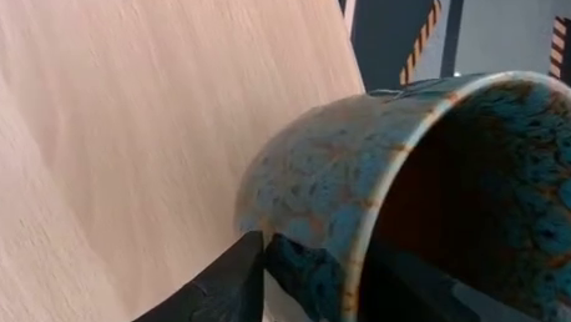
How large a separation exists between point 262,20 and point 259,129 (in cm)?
5.0

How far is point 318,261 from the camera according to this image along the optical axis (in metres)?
0.082

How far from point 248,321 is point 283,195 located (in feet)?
0.114

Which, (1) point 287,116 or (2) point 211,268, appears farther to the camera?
(1) point 287,116

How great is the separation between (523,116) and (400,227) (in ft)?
0.178

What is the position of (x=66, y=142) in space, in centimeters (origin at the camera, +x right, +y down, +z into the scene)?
(-8.5, -0.7, 15.5)

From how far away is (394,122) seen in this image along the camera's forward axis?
0.086m

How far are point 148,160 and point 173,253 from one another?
0.043 m

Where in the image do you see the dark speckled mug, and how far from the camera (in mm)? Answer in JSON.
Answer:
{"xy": [430, 217], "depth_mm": 146}

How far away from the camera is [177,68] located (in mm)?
172

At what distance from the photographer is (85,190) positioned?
15.9 cm

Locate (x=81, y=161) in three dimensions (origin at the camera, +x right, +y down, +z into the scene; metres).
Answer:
(-0.081, 0.000, 0.158)

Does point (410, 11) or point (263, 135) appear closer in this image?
point (263, 135)

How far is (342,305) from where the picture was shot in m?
0.073

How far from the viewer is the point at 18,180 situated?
0.487 feet

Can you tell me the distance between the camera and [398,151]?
0.076 meters

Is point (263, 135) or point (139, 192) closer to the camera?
point (139, 192)

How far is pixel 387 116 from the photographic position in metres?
0.090
